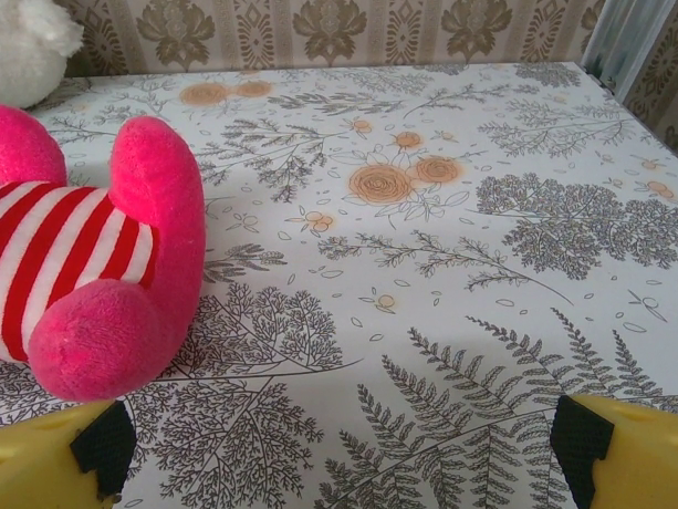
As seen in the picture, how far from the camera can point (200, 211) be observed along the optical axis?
0.617ft

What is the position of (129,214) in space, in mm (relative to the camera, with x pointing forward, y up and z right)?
(171, 16, -83)

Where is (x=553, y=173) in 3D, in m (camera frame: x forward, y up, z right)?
(0.286, 0.054, 0.143)

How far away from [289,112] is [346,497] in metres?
0.27

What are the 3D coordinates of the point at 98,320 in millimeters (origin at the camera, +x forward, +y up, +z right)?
(123, -19, -69)

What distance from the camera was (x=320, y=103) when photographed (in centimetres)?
34.4

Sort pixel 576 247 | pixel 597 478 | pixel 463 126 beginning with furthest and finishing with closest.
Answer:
pixel 463 126, pixel 576 247, pixel 597 478

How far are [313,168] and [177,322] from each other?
15.2 cm

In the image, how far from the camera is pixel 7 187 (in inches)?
6.59

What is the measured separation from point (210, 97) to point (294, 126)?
83mm

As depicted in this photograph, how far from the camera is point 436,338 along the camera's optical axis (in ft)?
0.65

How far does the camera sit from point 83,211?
0.545 ft

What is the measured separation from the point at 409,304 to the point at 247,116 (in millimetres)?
205

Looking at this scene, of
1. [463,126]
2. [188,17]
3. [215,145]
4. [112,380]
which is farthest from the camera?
[188,17]

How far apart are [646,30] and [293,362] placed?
442mm

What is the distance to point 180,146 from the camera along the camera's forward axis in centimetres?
17.3

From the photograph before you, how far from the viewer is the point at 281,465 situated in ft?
0.53

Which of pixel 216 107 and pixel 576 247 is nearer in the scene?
pixel 576 247

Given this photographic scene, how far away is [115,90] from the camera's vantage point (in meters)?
0.36

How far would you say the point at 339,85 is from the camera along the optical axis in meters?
0.36

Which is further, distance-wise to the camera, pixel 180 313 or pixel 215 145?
pixel 215 145

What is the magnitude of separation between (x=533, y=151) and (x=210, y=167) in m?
0.22

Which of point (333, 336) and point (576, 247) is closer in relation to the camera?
point (333, 336)
